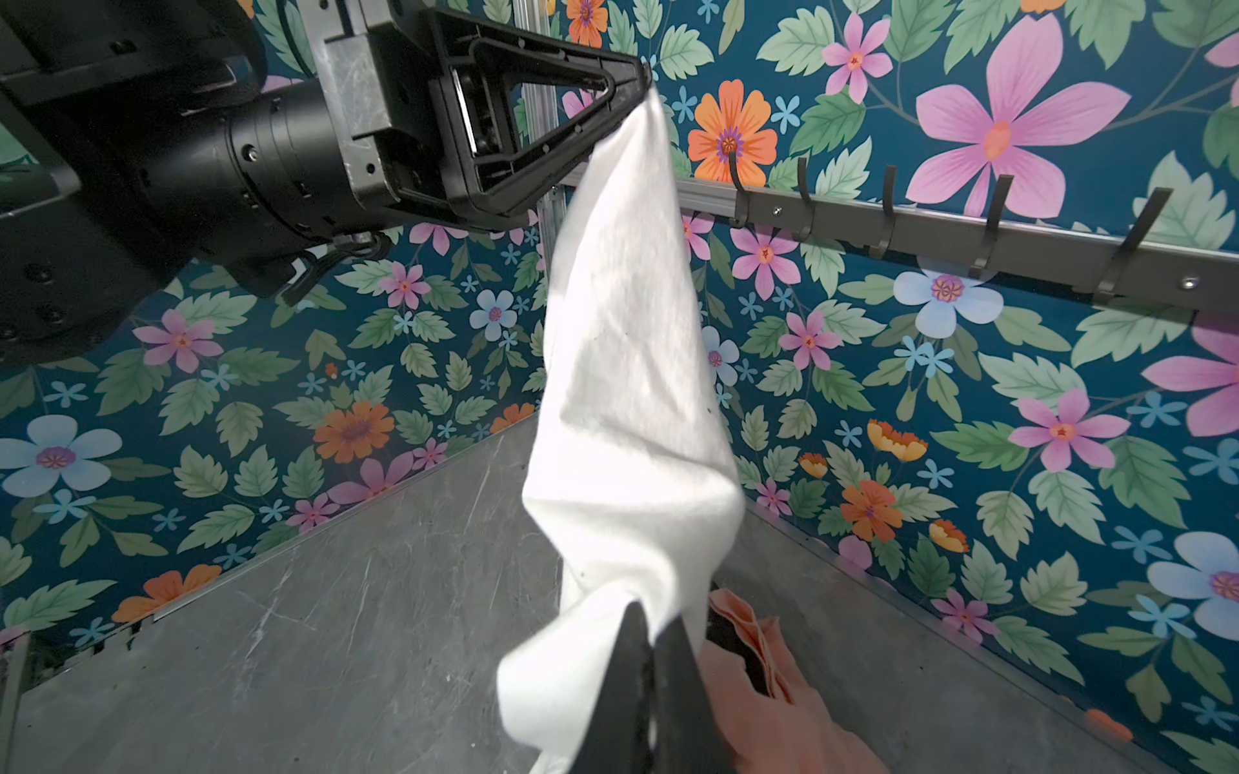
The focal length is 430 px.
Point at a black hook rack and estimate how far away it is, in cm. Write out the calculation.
Location: (1004, 178)
Endpoints: (975, 278), (1008, 175)
Apparent size = sqrt((1008 - 975)^2 + (278 - 175)^2) = 108 px
Actual size ≈ 7.8 cm
Depth = focal length * actual size / apparent size = 430 * 7.8 / 108 = 31.1 cm
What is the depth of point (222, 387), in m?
0.54
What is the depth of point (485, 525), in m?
0.61
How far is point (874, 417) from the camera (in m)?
0.50
